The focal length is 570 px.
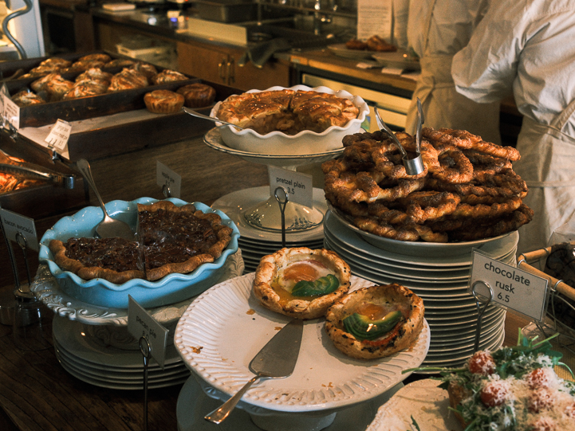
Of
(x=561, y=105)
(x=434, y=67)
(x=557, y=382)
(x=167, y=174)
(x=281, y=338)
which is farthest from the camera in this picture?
(x=434, y=67)

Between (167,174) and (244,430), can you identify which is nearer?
(244,430)

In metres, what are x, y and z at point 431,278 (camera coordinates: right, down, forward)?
(0.24, 0.11, 0.96)

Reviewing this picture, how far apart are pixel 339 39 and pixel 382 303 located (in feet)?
11.3

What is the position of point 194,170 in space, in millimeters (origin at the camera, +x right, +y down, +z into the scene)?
(-311, -152, 1926)

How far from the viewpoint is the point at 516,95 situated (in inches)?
80.7

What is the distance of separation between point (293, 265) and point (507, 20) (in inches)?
54.5

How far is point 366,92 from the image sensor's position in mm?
3320

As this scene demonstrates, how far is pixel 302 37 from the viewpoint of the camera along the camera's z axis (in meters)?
4.20

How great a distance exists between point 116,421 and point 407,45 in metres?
2.90

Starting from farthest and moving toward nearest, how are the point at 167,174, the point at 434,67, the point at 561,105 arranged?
the point at 434,67, the point at 561,105, the point at 167,174

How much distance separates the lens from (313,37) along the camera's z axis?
160 inches

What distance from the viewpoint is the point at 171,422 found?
1.01 m

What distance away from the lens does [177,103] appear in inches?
83.8

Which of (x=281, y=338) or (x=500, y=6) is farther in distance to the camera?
(x=500, y=6)

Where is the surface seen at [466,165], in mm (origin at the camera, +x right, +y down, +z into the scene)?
(329, -92, 1039)

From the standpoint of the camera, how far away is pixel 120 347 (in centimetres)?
112

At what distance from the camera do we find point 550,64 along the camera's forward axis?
74.6 inches

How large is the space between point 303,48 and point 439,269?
3.11 meters

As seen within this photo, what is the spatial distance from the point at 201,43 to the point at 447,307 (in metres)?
3.80

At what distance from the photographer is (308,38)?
4119mm

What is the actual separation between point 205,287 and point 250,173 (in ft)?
3.10

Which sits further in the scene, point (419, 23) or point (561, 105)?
point (419, 23)
